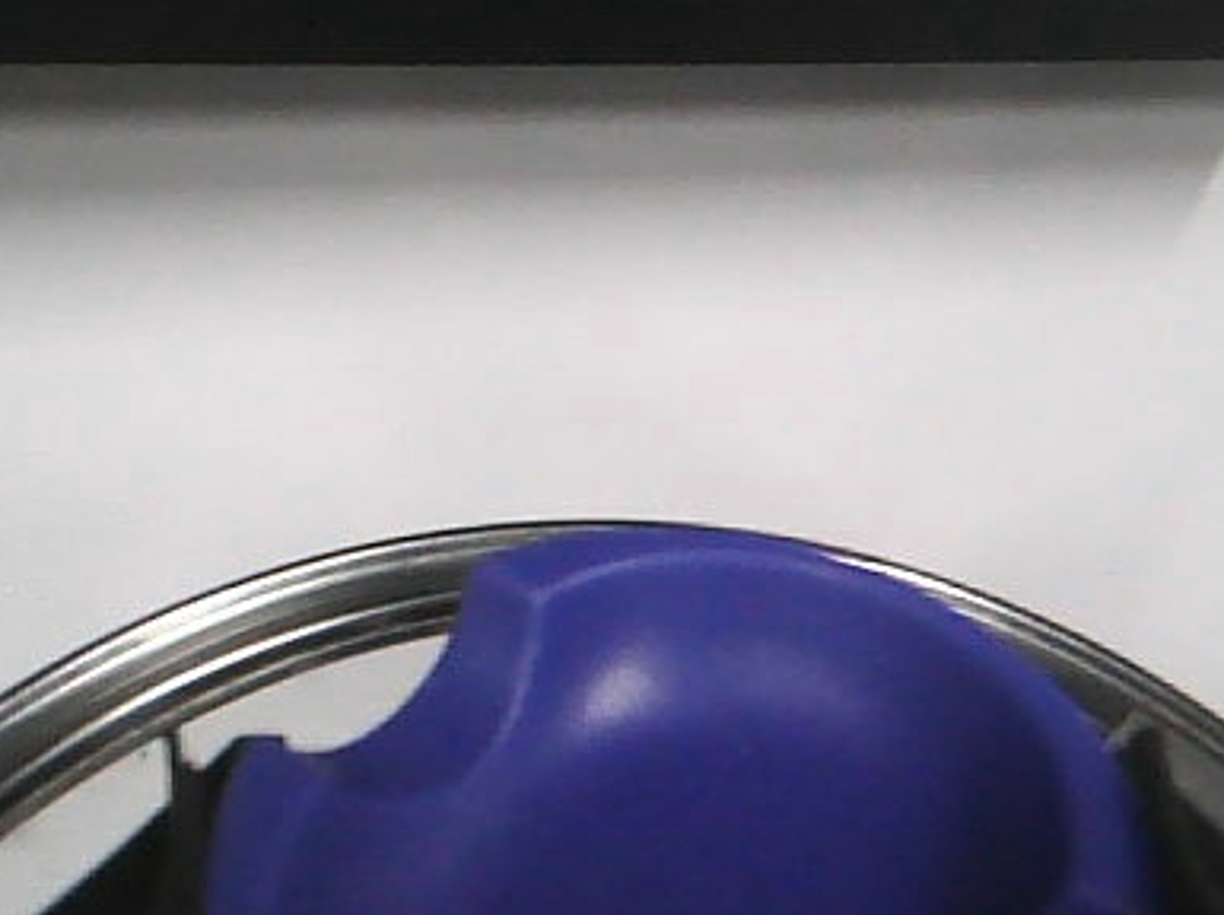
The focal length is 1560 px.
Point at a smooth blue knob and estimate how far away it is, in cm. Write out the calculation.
Pixel: (723, 910)
Endpoints: (211, 883), (1146, 883)
Size in the image = 1146 - 211 = 935 px
Real size ≈ 5.8 cm
Distance from the camera = focal length · real size / size in the image = 1560 · 5.8 / 935 = 9.7 cm
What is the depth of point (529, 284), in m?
0.41
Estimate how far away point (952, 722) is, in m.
0.11
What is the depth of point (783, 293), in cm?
43.7
